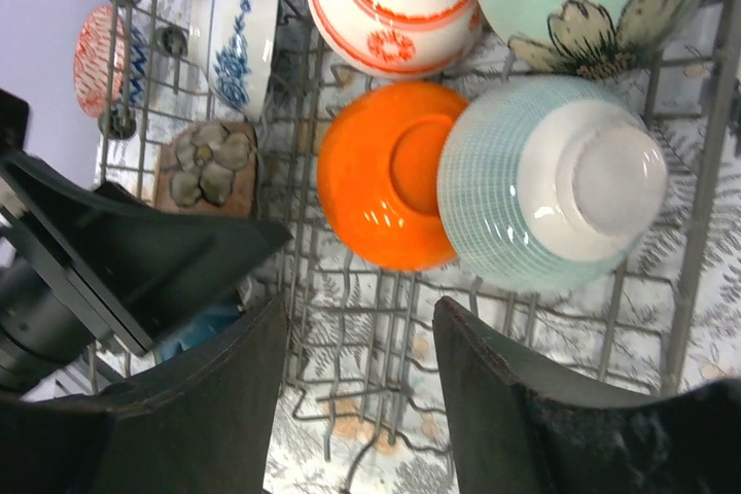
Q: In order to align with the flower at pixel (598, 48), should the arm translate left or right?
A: The flower at pixel (598, 48)? right.
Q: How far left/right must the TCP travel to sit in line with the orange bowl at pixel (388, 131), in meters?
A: 0.015 m to the right to line up with the orange bowl at pixel (388, 131).
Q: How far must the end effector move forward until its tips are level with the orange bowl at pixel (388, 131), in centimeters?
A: I'd say 11.6 cm.
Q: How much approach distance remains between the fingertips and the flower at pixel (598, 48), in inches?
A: 4.8 in ahead.
